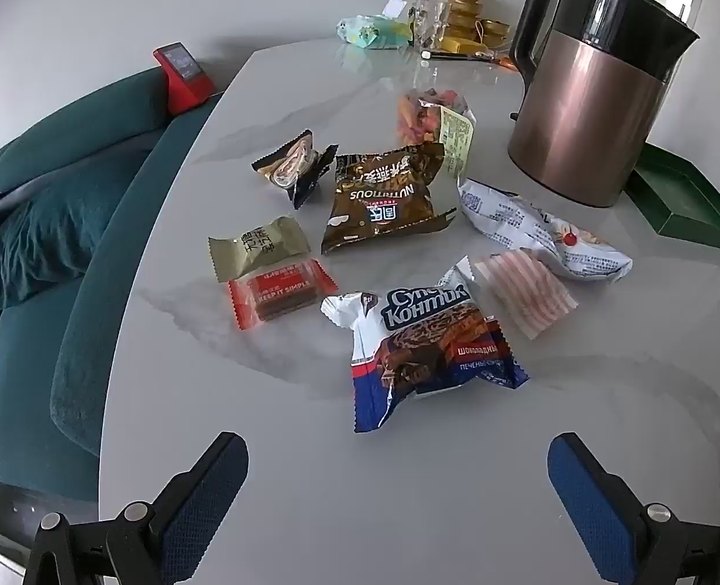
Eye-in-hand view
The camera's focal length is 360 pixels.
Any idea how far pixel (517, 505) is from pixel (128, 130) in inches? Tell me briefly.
Estimated: 41.7 inches.

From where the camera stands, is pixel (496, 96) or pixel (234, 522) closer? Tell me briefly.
Pixel (234, 522), it seems.

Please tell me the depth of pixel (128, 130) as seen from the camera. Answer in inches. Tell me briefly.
It's roughly 28.5 inches from the lens.

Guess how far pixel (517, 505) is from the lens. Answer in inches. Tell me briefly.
I'd say 5.5 inches.

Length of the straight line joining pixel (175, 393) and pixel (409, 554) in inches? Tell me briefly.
I'd say 5.9 inches.

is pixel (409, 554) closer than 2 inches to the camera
No

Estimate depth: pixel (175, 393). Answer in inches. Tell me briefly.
Maybe 7.0 inches.

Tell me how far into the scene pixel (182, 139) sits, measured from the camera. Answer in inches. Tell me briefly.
About 24.8 inches from the camera.

